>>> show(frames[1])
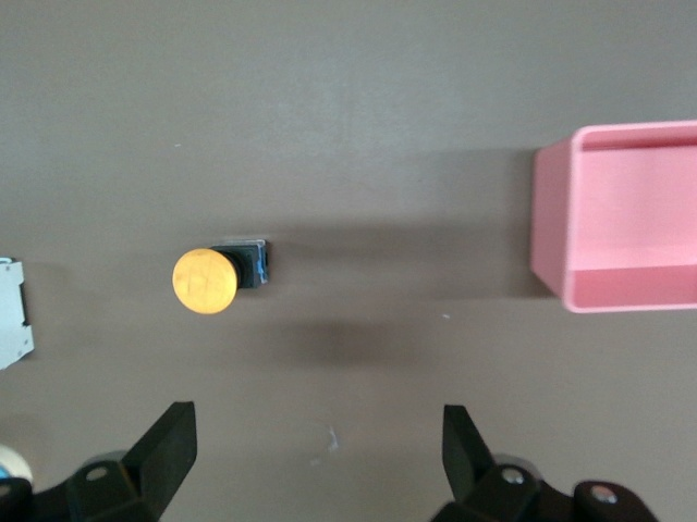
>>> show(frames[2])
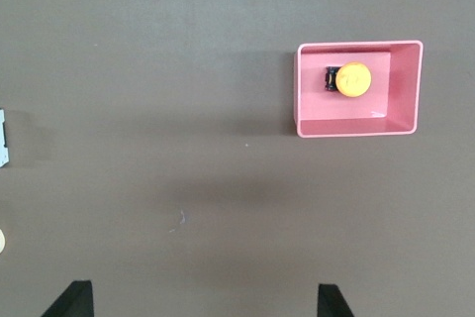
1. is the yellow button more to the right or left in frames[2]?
right
